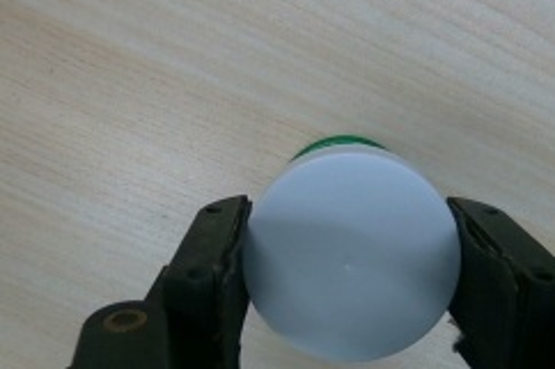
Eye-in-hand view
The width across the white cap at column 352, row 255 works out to 1.5 inches.
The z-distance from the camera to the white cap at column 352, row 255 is 3.5 inches.
